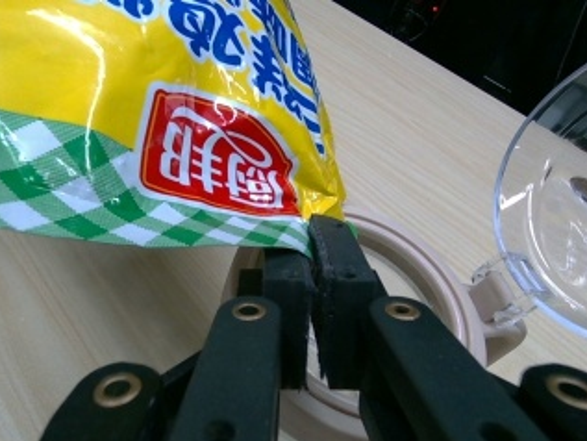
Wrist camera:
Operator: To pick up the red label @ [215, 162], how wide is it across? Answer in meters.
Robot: Looks like 0.023 m.
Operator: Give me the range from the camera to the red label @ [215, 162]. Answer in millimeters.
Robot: It's about 90 mm away.
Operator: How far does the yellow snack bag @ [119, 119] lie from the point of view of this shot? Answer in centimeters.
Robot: It's about 7.7 cm away.
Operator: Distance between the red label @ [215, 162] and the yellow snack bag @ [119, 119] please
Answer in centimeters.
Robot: It comes to 2.2 cm.
